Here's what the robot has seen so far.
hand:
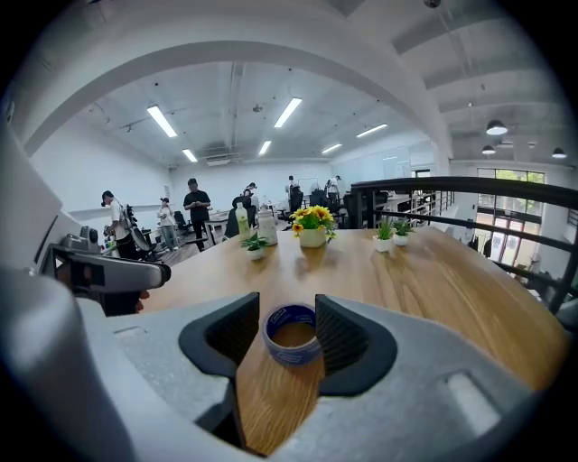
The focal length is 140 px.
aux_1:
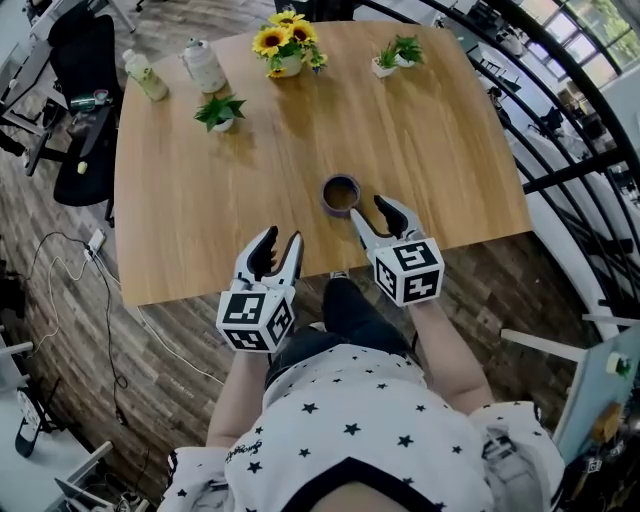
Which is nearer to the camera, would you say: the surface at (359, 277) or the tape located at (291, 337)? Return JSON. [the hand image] {"answer": "tape located at (291, 337)"}
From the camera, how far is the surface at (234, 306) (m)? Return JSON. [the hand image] {"answer_m": 0.07}
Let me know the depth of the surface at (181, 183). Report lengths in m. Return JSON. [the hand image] {"answer_m": 4.82}
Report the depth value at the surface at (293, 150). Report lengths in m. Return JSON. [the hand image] {"answer_m": 5.53}
